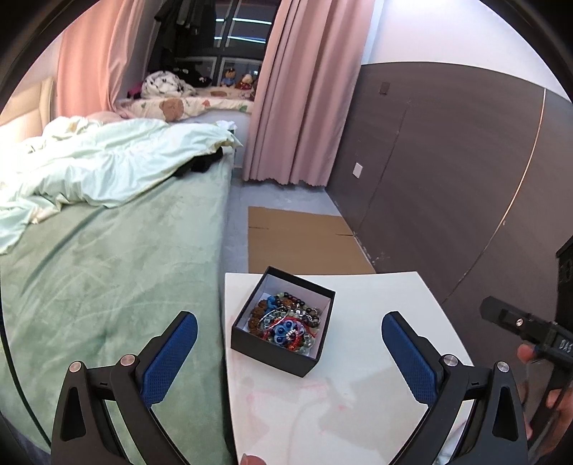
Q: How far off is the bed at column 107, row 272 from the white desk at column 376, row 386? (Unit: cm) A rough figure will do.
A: 47 centimetres
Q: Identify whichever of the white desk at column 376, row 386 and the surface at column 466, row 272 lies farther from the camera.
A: the surface at column 466, row 272
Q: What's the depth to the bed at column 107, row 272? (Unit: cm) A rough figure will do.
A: 29 centimetres
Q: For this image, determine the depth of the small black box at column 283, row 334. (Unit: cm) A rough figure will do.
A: 25 centimetres
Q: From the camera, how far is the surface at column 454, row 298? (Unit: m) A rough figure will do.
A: 0.64 metres
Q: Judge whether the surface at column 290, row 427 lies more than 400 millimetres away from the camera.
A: no
